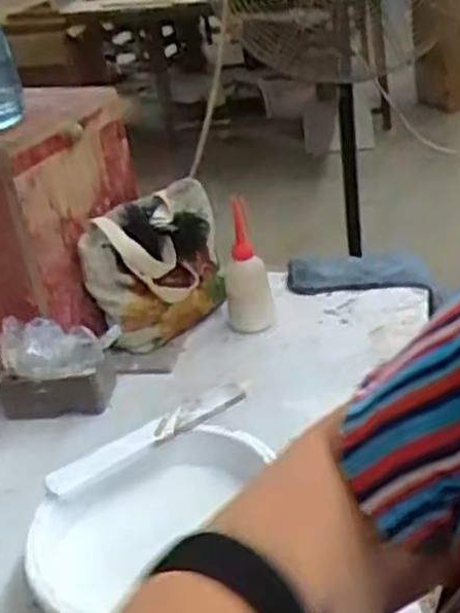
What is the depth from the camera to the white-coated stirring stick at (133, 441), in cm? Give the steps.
Edges: (47, 491), (245, 387)
Actual size across the view ~ 20.9 cm
Apparent size = sqrt((245 - 47)**2 + (491 - 387)**2) = 224 px
Focal length ~ 780 px
Distance = focal length * actual size / apparent size = 780 * 20.9 / 224 = 72.8 cm
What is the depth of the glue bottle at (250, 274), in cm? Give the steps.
Edges: (238, 197), (247, 334)
Actual size across the view ~ 18.1 cm
Apparent size = sqrt((247 - 238)**2 + (334 - 197)**2) = 137 px
Distance = focal length * actual size / apparent size = 780 * 18.1 / 137 = 103.1 cm
